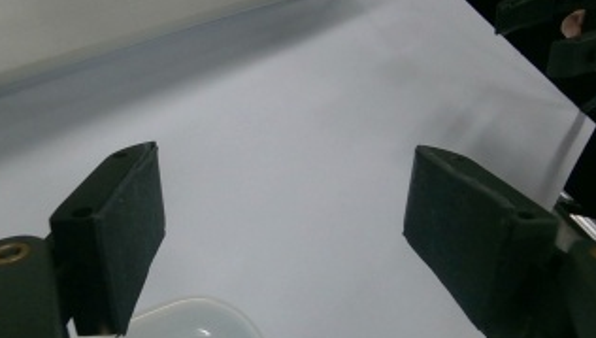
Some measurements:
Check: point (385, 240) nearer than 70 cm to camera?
Yes
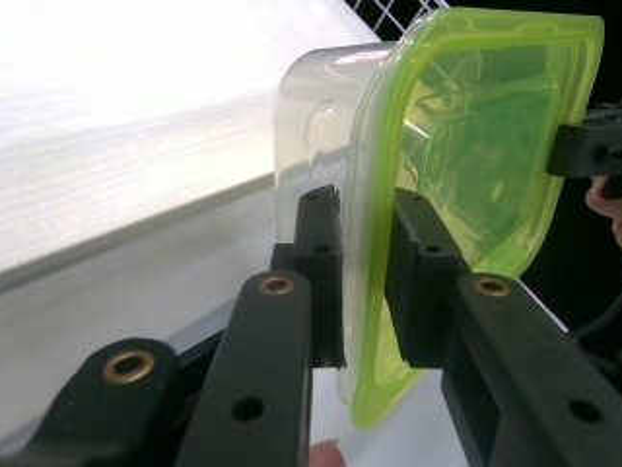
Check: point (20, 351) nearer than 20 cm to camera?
No
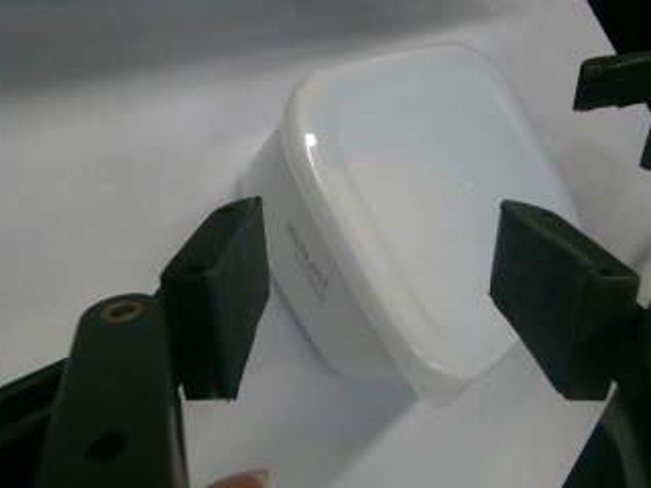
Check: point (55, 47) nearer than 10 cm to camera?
No
